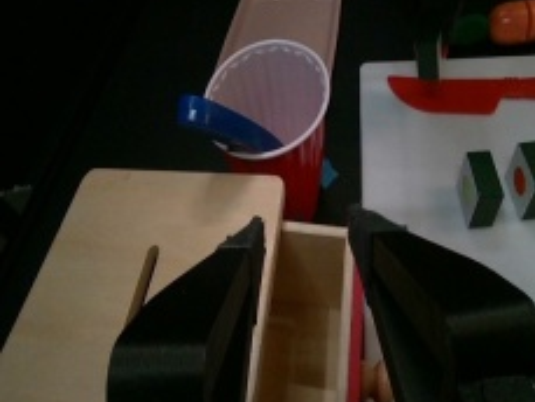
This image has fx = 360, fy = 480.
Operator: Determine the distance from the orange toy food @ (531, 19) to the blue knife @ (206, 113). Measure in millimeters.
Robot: approx. 362 mm
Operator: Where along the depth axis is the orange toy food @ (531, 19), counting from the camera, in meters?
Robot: approx. 0.379 m
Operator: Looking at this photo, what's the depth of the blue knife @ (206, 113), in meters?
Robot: approx. 0.194 m
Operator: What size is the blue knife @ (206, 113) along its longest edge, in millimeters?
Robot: approx. 65 mm
